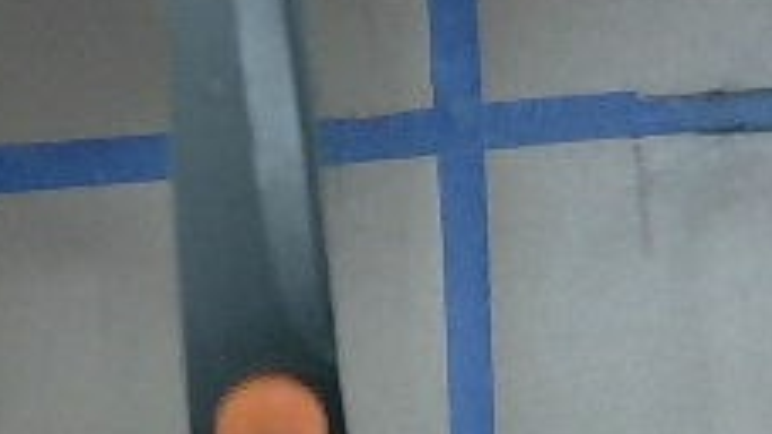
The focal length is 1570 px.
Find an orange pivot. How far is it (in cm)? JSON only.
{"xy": [272, 432], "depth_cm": 14.3}
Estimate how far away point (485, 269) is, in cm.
32.4
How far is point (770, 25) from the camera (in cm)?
31.5
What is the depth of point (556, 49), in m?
0.314
